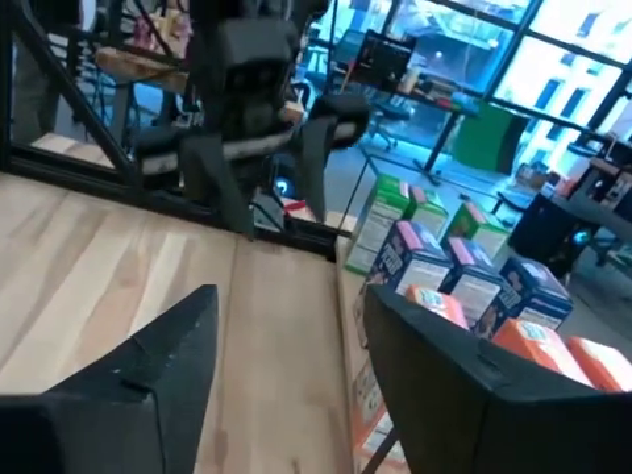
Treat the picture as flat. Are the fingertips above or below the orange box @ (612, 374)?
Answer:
Above.
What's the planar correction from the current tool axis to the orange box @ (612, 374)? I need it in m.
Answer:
0.246 m right / 0.149 m down.
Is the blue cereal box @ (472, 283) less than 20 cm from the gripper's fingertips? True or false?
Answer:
False.
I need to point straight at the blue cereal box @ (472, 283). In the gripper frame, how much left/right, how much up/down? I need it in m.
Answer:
0.186 m right / 0.128 m down.
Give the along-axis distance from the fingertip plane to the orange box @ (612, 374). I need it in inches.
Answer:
6.3 in.
